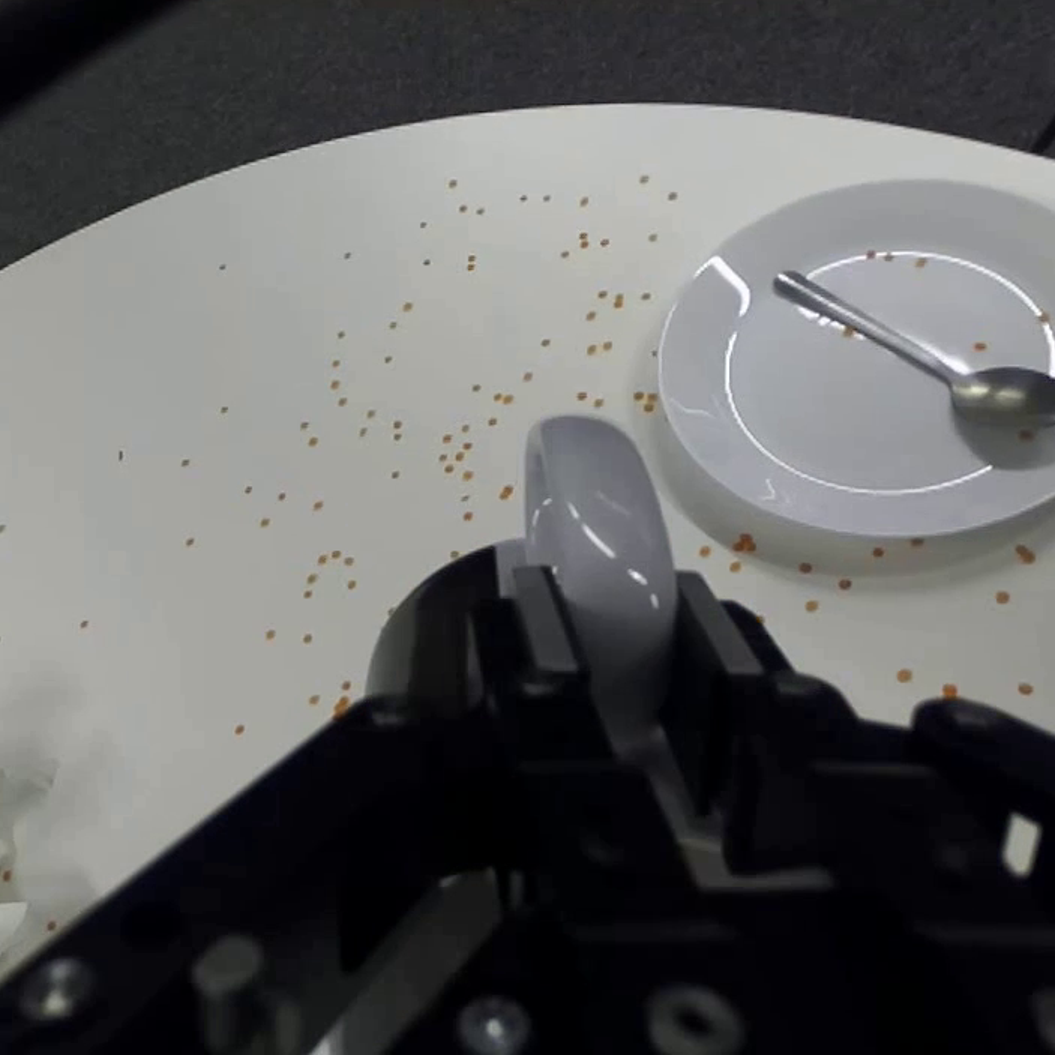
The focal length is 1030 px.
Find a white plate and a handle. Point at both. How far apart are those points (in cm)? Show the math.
White plate: pixel (811, 419), depth ≈ 44.4 cm
Handle: pixel (797, 287), depth ≈ 47.9 cm
Offset across the image ≈ 6.5 cm
Depth offset = 47.9 - 44.4 = 3.5 cm
Distance = sqrt(offset across the image^2 + depth offset^2) = sqrt(6.5^2 + 3.5^2) = 7.4 cm
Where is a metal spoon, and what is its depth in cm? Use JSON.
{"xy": [1010, 396], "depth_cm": 40.4}
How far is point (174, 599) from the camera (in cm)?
51.7
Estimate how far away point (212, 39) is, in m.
2.219
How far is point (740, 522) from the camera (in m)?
0.435
